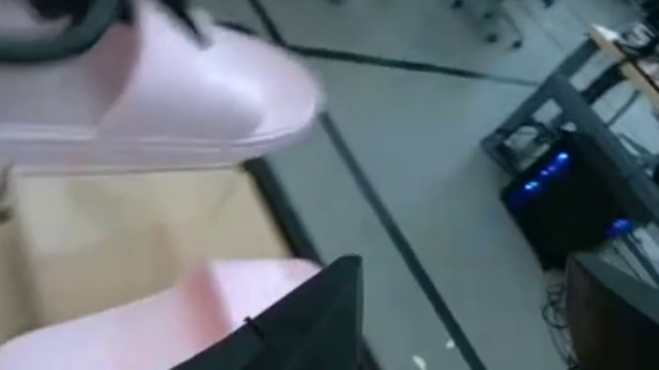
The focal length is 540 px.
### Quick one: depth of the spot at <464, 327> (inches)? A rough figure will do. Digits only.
74

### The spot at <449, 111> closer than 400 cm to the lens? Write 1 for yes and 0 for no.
1

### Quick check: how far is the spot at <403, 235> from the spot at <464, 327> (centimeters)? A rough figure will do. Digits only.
40

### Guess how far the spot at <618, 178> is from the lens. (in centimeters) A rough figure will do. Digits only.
222

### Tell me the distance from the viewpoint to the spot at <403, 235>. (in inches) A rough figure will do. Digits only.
80

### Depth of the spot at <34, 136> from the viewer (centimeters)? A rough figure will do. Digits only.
24

